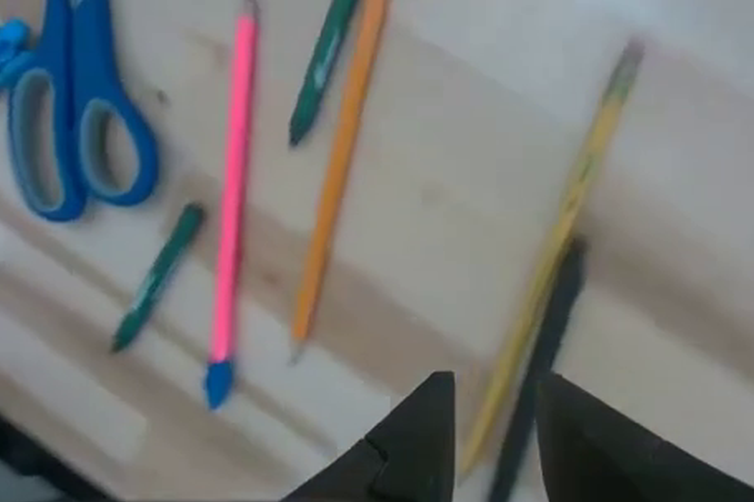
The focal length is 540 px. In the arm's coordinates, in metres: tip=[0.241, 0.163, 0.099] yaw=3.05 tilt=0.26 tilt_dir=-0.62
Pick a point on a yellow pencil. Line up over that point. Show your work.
Yellow pencil: at (596, 146)
Where the gripper would land: (535, 286)
Error right in the image: about 0.020 m
Error up in the image: about 0.055 m
Image right, in the arm's axes = (cos(yaw), sin(yaw)) = (cos(3.05), sin(3.05)) = (-0.996, 0.091)
Image up, in the arm's axes = (-sin(yaw), cos(yaw)) = (-0.091, -0.996)
Move = error right * image right + error up * image up = 0.020 * (-0.996, 0.091) + 0.055 * (-0.091, -0.996) = (-0.025, -0.053) m
Target = tip + move = (0.241, 0.163) + (-0.025, -0.053) = (0.216, 0.110) m
Distance to move = sqrt((-0.025)^2 + (-0.053)^2) = 0.059 m
Lined up already (within 0.02 m)? 0.059 >= 0.02, so no
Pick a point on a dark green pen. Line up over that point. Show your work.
Dark green pen: at (187, 225)
Where the gripper would land: (535, 286)
Error right in the image: about -0.154 m
Error up in the image: about 0.022 m
Image right, in the arm's axes = (cos(yaw), sin(yaw)) = (cos(3.05), sin(3.05)) = (-0.996, 0.091)
Image up, in the arm's axes = (-sin(yaw), cos(yaw)) = (-0.091, -0.996)
Move = error right * image right + error up * image up = -0.154 * (-0.996, 0.091) + 0.022 * (-0.091, -0.996) = (0.151, -0.036) m
Target = tip + move = (0.241, 0.163) + (0.151, -0.036) = (0.392, 0.127) m
Distance to move = sqrt(0.151^2 + (-0.036)^2) = 0.155 m
Lined up already (within 0.02 m)? 0.155 >= 0.02, so no
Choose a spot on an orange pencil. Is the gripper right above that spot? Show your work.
Orange pencil: at (371, 25)
Where the gripper would land: (535, 286)
Error right in the image: about -0.068 m
Error up in the image: about 0.101 m
Image right, in the arm's axes = (cos(yaw), sin(yaw)) = (cos(3.05), sin(3.05)) = (-0.996, 0.091)
Image up, in the arm's axes = (-sin(yaw), cos(yaw)) = (-0.091, -0.996)
Move = error right * image right + error up * image up = -0.068 * (-0.996, 0.091) + 0.101 * (-0.091, -0.996) = (0.059, -0.107) m
Target = tip + move = (0.241, 0.163) + (0.059, -0.107) = (0.300, 0.056) m
Distance to move = sqrt(0.059^2 + (-0.107)^2) = 0.122 m
Lined up (within 0.02 m)? 0.122 >= 0.02, so no
